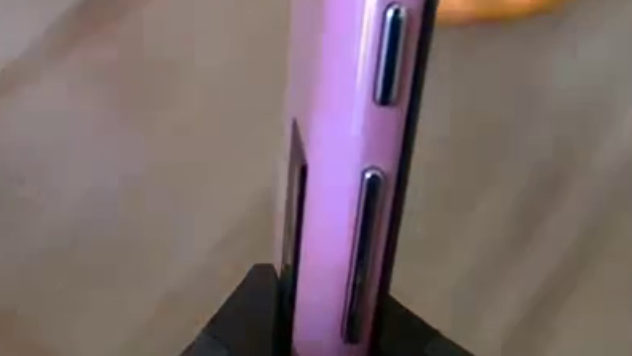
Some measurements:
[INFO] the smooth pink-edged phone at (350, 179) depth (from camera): 2.4 in
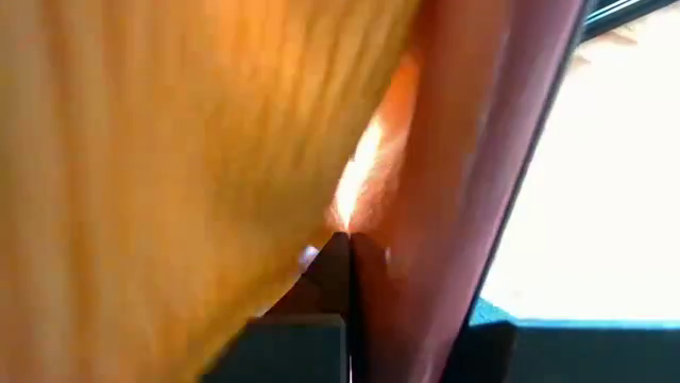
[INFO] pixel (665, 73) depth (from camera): 12.5 in
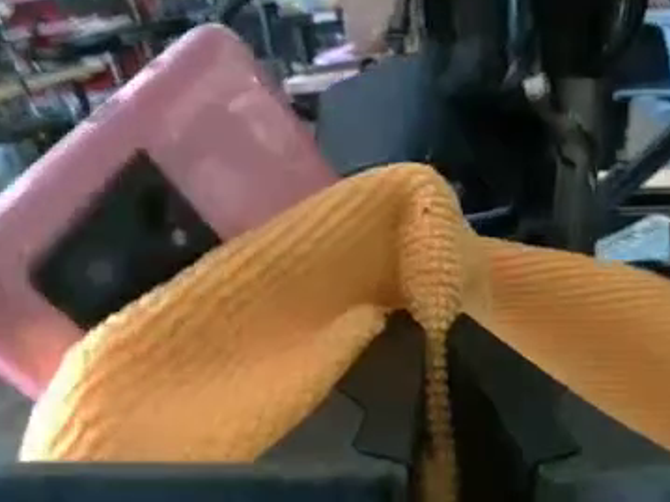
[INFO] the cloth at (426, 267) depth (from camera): 3.8 in
